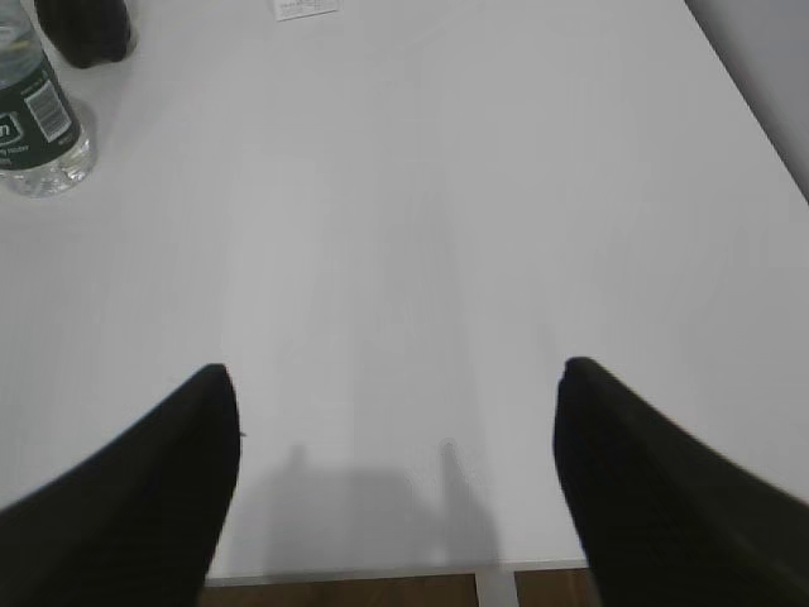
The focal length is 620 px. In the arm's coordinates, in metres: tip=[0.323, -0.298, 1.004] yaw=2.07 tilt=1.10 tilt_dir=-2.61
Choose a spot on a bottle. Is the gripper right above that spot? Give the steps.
Bottle: at (46, 151)
Spot straight below the gripper: (419, 600)
Gap right in the image ≈ -0.203 m
Gap up in the image ≈ 0.227 m
Image right, in the arm's axes = (cos(yaw), sin(yaw)) = (cos(2.07), sin(2.07)) = (-0.479, 0.878)
Image up, in the arm's axes = (-sin(yaw), cos(yaw)) = (-0.878, -0.479)
Move = gap right * image right + gap up * image up = -0.203 * (-0.479, 0.878) + 0.227 * (-0.878, -0.479) = (-0.102, -0.287) m
Target = tip + move = (0.323, -0.298) + (-0.102, -0.287) = (0.221, -0.585) m
Distance to move = sqrt((-0.102)^2 + (-0.287)^2) = 0.305 m
Lined up (within 0.02 m)? 0.305 >= 0.02, so no
